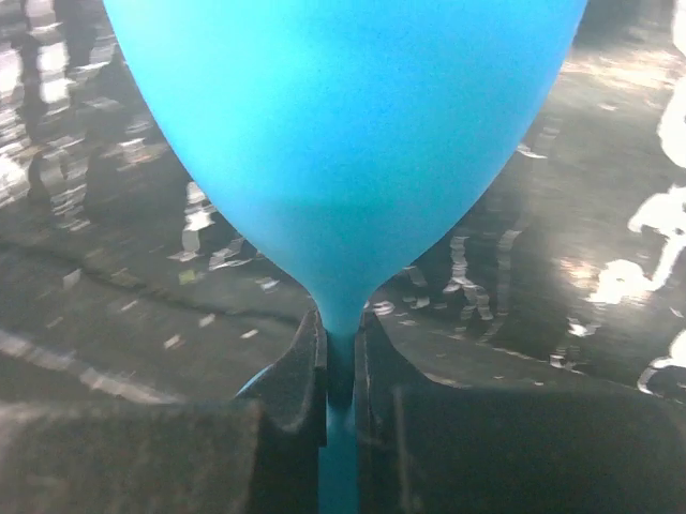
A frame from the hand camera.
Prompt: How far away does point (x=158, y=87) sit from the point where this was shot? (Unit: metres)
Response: 0.088 metres

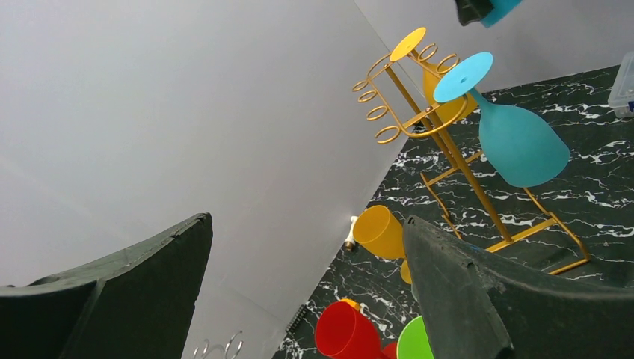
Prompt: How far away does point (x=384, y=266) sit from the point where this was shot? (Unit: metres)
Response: 0.735 metres

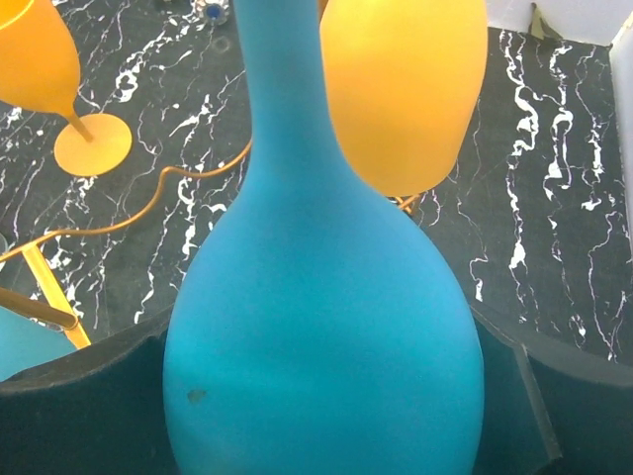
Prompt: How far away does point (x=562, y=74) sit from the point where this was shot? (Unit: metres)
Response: 0.485 metres

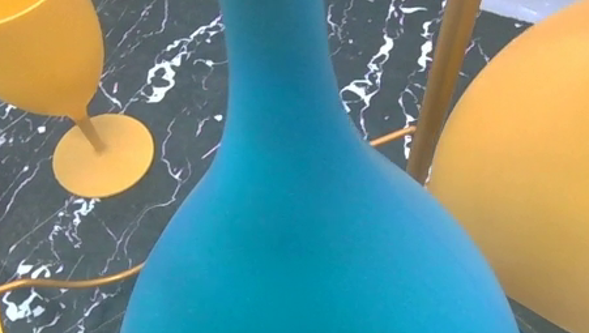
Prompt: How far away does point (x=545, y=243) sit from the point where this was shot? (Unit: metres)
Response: 0.126 metres

